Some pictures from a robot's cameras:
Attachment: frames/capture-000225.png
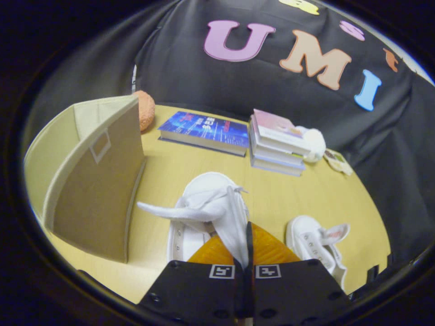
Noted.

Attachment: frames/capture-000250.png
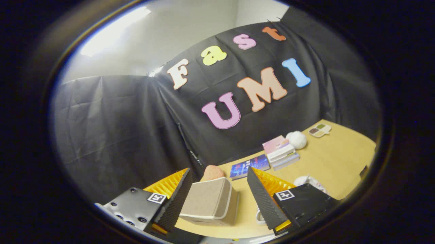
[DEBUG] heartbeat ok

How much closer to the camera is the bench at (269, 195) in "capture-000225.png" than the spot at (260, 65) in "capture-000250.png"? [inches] 18.5 inches
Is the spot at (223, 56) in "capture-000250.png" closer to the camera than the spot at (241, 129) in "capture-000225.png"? no
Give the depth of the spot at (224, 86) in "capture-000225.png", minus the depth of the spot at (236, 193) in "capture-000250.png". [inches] 5.9 inches
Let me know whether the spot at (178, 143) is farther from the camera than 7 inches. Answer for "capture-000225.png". yes
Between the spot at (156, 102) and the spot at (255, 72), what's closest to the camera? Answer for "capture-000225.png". the spot at (255, 72)
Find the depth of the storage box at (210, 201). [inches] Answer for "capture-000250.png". 12.9 inches
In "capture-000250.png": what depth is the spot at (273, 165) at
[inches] 21.1 inches
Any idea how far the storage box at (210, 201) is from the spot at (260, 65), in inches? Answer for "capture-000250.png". 43.5 inches
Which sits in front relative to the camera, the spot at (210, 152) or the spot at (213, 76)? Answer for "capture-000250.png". the spot at (213, 76)
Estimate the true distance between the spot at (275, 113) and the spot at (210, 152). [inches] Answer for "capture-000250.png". 28.8 inches
